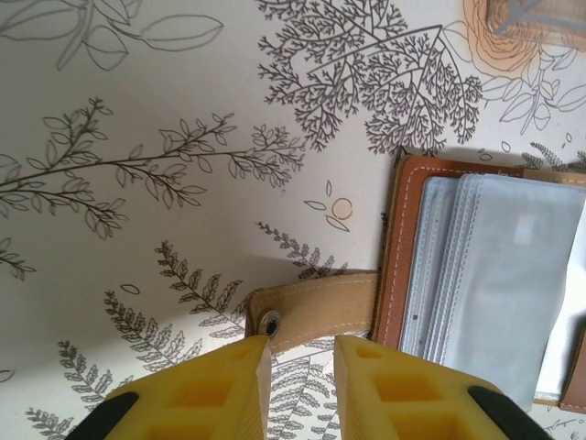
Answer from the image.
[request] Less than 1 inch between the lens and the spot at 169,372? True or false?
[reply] false
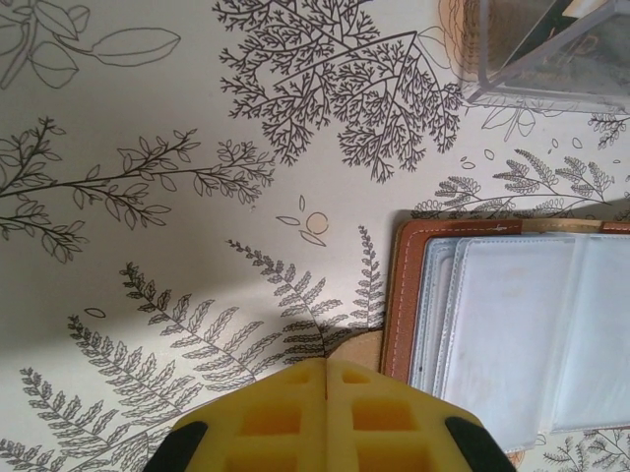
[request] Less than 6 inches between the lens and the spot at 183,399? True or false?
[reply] true
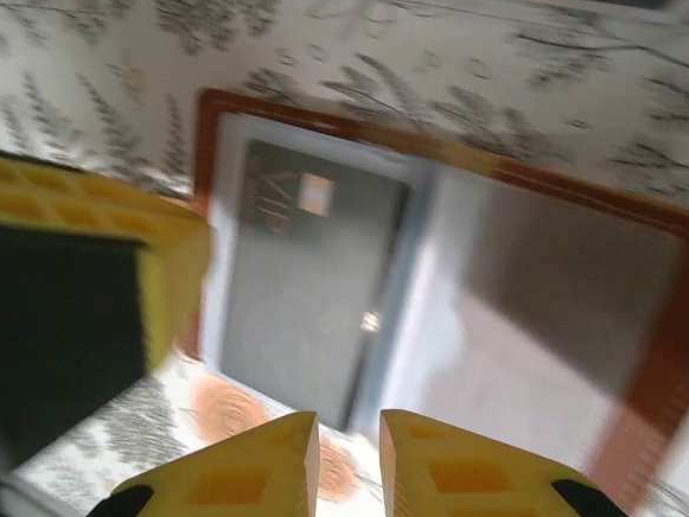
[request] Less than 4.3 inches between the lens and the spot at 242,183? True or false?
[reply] false
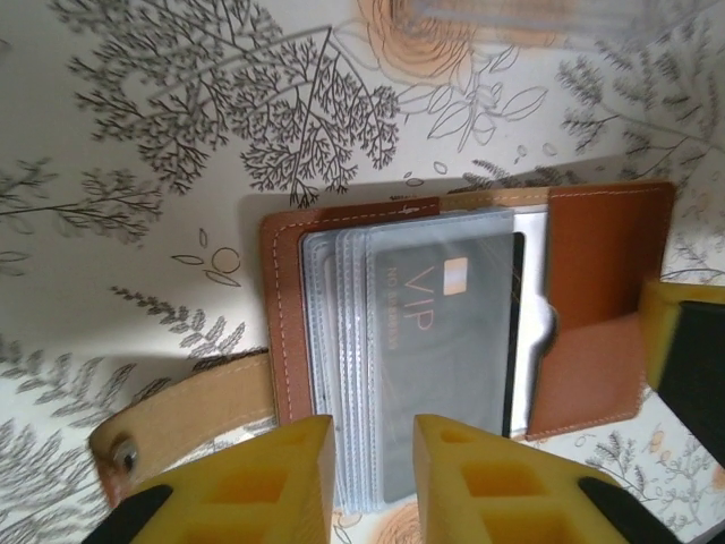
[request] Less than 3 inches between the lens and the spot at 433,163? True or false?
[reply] false
